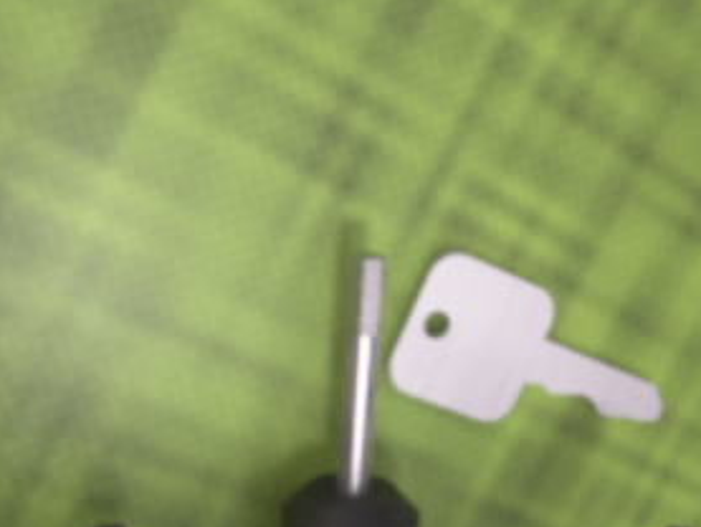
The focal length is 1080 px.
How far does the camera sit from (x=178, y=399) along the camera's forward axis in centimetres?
14.2

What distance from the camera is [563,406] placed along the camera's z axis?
16.0cm

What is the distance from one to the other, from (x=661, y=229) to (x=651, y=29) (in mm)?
29

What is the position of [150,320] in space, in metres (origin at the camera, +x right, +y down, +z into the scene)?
(-0.025, 0.007, 0.139)

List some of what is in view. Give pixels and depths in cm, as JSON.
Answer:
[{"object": "key", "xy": [497, 345], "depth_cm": 15.1}]

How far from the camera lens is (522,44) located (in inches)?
5.75

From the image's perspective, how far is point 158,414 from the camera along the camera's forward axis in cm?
14.2

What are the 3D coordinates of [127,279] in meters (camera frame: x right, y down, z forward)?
(-0.028, 0.002, 0.137)

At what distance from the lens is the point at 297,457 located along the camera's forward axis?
0.488ft

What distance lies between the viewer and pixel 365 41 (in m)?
0.140

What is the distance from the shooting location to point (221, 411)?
0.144 m

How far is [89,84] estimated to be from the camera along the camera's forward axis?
0.430ft

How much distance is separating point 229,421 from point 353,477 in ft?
0.061
